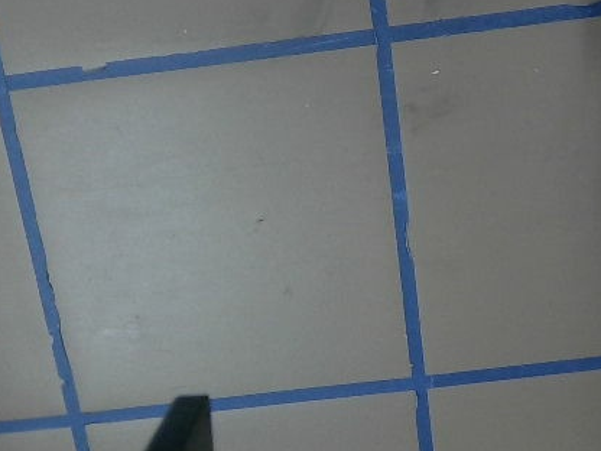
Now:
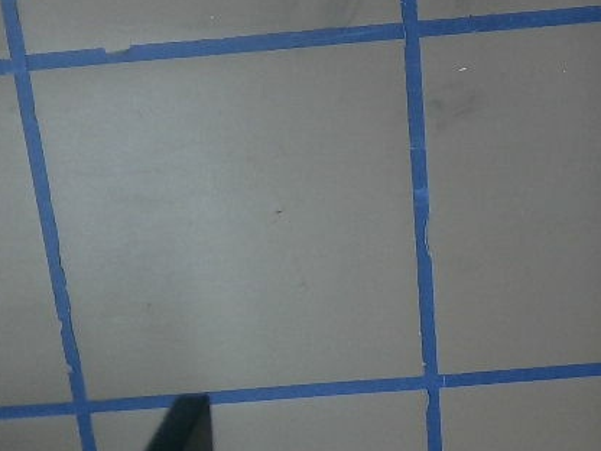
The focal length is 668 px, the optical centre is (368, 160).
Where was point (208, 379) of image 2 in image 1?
[199, 387]
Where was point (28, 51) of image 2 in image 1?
[7, 72]
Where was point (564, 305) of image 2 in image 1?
[547, 302]
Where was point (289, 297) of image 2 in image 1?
[275, 304]
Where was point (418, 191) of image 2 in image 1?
[397, 195]
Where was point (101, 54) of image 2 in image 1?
[78, 72]
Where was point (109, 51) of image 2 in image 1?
[85, 69]
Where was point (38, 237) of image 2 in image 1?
[25, 254]
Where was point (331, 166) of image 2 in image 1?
[310, 174]
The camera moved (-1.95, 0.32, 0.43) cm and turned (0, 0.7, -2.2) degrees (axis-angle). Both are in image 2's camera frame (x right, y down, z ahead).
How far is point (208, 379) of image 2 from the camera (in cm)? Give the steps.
Match in image 1: (199, 387)
Lens distortion: small
Without the rotation = (199, 387) rotated by (0, -0.7, 2.2) degrees = (182, 381)
Parallax in x = 182 - 208 = -26 px
Pixels from centre = 182 - 368 = -186 px
Depth = (focal length × move right - pixels from centre × move ahead) / parallax = (668 × (-1.95) - (-186) × 0.43) / (-26) = (-1302.6 - (-79.98)) / (-26) = -1222.62 / (-26) = 47.0 cm
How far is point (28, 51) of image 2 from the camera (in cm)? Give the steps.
Match in image 1: (7, 72)
Lens distortion: small
Without the rotation = (7, 72) rotated by (0, -0.7, 2.2) degrees = (0, 57)
Parallax in x = 0 - 28 = -28 px
Pixels from centre = 0 - 368 = -368 px
Depth = (focal length × move right - pixels from centre × move ahead) / parallax = (668 × (-1.95) - (-368) × 0.43) / (-28) = (-1302.6 - (-158.24)) / (-28) = -1144.36 / (-28) = 40.9 cm
